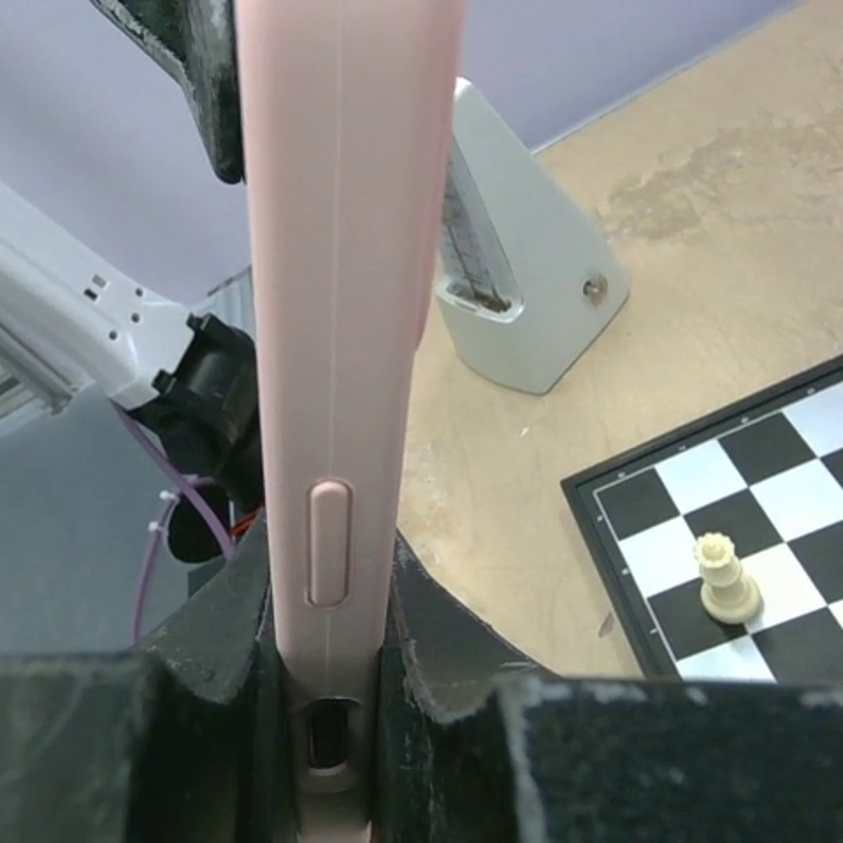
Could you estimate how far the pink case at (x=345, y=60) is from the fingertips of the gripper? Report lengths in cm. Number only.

11.3

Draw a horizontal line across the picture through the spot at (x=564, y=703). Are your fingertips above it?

yes

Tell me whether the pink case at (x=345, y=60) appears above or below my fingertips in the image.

above

